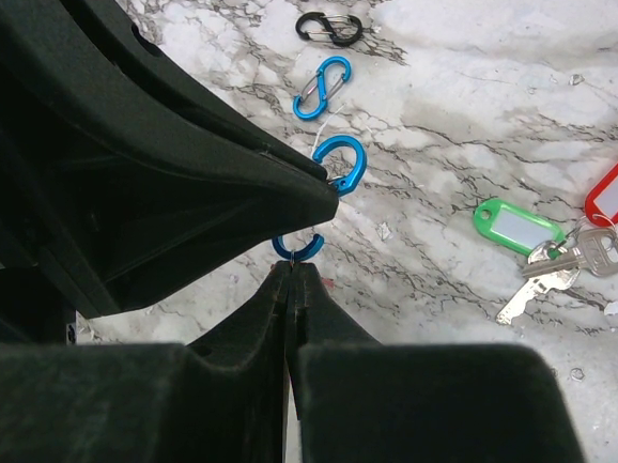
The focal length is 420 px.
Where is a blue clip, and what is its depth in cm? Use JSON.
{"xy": [319, 80], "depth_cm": 29.1}
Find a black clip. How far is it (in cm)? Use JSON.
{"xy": [312, 16], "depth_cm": 31.0}
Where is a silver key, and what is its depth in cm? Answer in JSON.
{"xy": [587, 255], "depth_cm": 21.6}
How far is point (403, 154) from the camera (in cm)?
26.3
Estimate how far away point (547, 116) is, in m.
0.24
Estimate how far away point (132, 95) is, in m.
0.08
